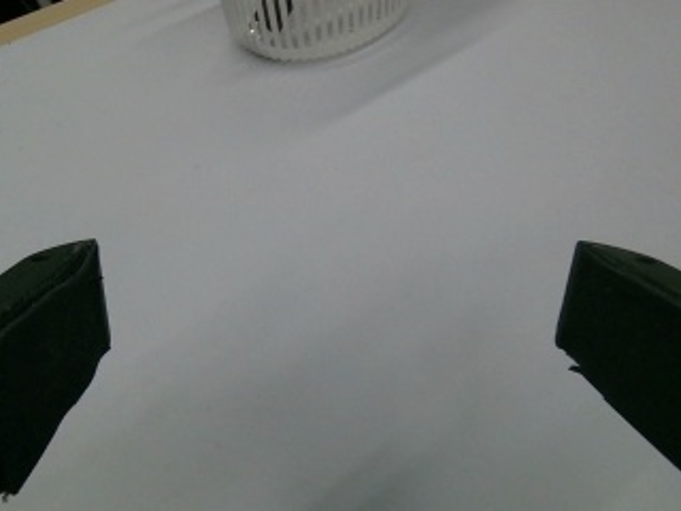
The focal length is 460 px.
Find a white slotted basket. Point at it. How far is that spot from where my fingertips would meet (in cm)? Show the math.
Where the fingertips would meet: at (341, 263), depth ~ 11.2 cm
White slotted basket: at (286, 28), depth ~ 26.8 cm
Ahead = object depth - fingertip depth = 26.8 - 11.2 = 15.6 cm
Right of the fingertips ~ -1.8 cm
Down from the fingertips ~ -13.4 cm
Straight-line distance = sqrt(ahead**2 + right**2 + down**2) = sqrt(15.6**2 + (-1.8)**2 + (-13.4)**2) = 20.6 cm
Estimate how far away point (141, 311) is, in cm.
19.0
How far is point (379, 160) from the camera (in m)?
0.229
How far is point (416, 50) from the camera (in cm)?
28.4
